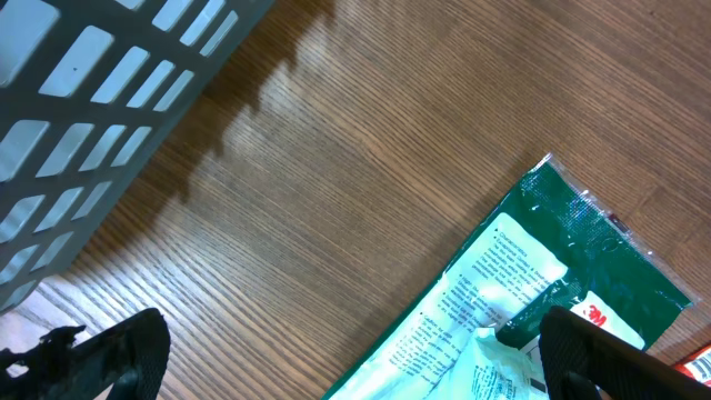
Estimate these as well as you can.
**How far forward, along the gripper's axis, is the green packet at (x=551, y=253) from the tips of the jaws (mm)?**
Looks like 114 mm.

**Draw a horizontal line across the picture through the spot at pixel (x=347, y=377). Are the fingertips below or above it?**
In the picture, the fingertips are above the spot at pixel (x=347, y=377).

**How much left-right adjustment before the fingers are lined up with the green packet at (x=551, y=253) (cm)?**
My estimate is 12.0 cm right.

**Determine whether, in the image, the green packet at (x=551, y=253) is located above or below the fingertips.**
The green packet at (x=551, y=253) appears above the fingertips in the image.

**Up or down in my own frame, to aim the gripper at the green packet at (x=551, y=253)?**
Go down.

